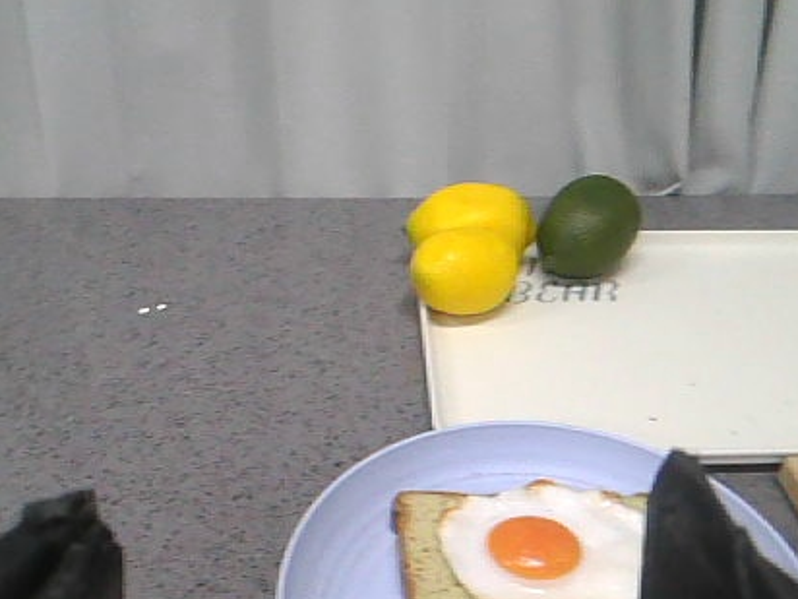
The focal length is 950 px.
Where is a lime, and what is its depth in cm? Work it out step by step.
Location: (591, 218)
Opposite edges: (565, 276), (613, 178)
Size in pixels = sqrt((613 - 565)^2 + (276 - 178)^2) = 109 px
True size: about 7.5 cm
Distance = focal length * true size / size in pixels = 950 * 7.5 / 109 = 65.4 cm
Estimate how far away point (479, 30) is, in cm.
73.2
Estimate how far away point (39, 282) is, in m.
0.67
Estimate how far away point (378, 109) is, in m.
0.76
